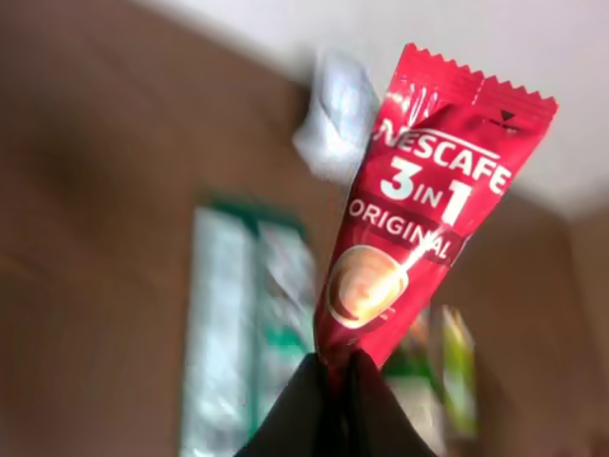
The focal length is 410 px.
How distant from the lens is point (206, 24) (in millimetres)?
543

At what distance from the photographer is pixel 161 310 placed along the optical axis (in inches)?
15.46

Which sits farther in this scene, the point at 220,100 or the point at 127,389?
the point at 220,100

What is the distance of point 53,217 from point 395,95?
36.3 cm

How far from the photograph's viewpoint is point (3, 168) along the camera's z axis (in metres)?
0.359

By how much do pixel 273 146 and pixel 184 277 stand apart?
21.4cm

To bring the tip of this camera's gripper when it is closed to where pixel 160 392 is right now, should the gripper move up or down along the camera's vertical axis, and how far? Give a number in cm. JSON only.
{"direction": "down", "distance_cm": 11.0}

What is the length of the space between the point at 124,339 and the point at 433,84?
357 millimetres

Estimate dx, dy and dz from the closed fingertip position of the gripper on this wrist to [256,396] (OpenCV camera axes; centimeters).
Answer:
(-5.1, 12.9, 30.7)

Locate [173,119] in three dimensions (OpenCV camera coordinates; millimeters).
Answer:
(-145, -121, 467)

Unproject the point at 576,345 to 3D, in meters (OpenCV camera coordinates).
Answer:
(0.591, 0.255, 0.849)

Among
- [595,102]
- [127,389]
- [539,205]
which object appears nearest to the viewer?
[127,389]

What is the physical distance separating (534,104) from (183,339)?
37.2 cm

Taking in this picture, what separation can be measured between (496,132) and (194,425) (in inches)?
14.33

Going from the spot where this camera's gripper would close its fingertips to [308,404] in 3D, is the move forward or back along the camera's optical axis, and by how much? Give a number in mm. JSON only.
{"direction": "back", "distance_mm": 26}

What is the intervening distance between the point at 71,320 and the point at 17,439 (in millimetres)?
88

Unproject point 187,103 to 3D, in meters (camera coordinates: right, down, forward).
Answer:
(-0.135, -0.145, 0.486)

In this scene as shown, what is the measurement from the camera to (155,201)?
1.392 ft

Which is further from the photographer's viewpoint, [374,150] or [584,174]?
[584,174]

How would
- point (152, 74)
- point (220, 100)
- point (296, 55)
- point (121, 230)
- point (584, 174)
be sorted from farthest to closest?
point (584, 174) > point (296, 55) > point (220, 100) > point (152, 74) > point (121, 230)

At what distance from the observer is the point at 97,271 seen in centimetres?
37.3

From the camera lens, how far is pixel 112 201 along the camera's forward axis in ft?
1.315

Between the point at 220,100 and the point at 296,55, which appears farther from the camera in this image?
the point at 296,55

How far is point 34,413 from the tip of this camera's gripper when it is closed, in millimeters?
319

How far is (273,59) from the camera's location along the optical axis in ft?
1.947

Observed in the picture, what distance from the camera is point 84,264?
36.8 centimetres

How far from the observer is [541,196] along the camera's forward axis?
991 millimetres
